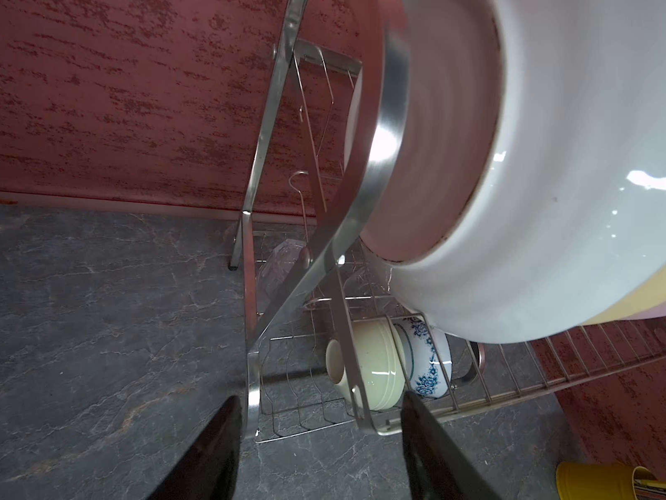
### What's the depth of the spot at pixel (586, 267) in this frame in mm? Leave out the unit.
94

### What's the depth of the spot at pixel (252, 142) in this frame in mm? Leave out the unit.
408

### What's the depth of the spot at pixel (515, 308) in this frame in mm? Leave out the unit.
113

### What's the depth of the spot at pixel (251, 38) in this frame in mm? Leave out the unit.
294

